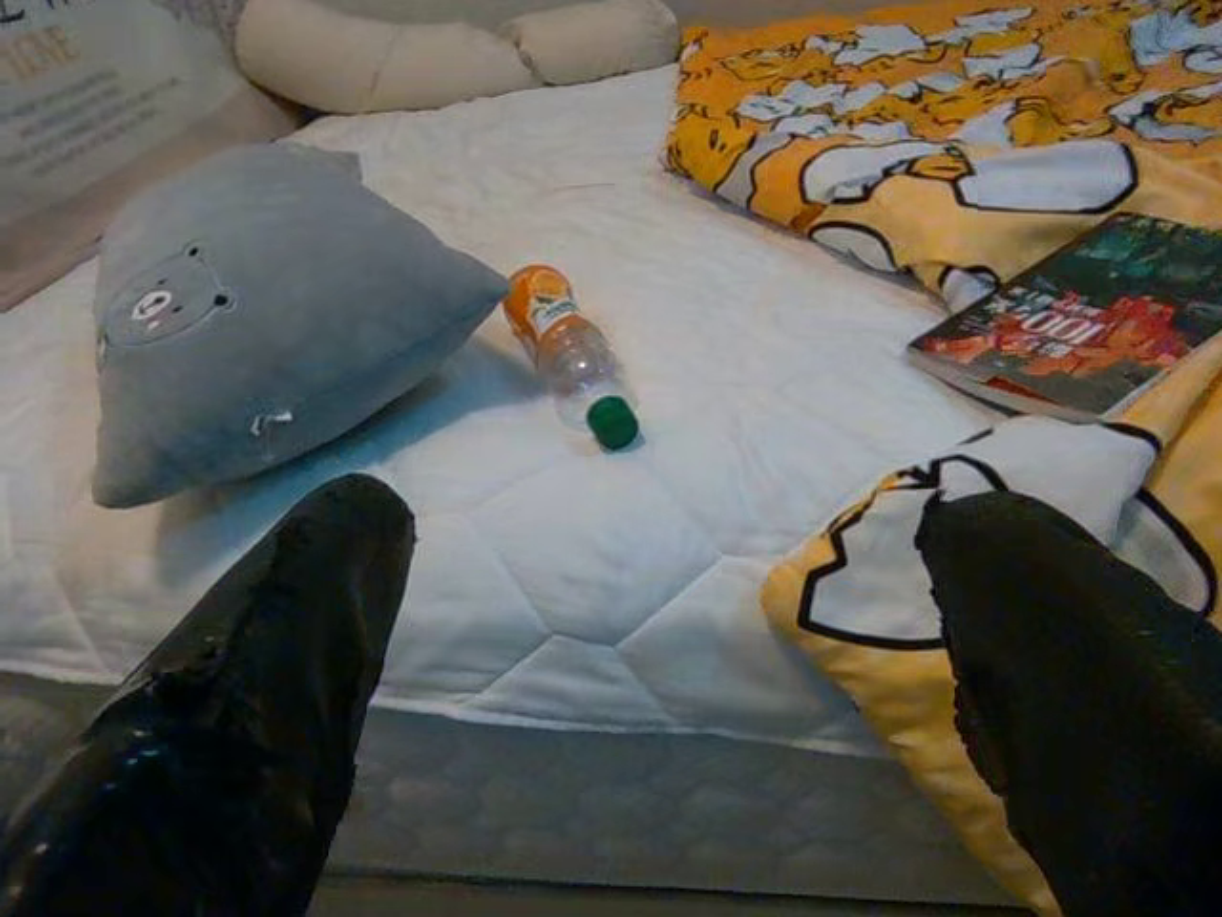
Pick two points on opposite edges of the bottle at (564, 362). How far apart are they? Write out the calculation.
True size ~ 5.2 cm
Edge pixels: (540, 376), (606, 340)
Size in pixels = sqrt((606 - 540)**2 + (376 - 340)**2) = 75 px
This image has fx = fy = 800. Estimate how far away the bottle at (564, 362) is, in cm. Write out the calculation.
Distance = focal length * true size / size in pixels = 800 * 5.2 / 75 = 55.5 cm
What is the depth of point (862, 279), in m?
0.614
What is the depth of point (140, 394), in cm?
46.3
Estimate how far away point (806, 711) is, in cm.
42.2
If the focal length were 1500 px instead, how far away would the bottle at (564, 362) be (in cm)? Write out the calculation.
Distance = focal length * true size / size in pixels = 1500 * 5.2 / 75 = 104.0 cm
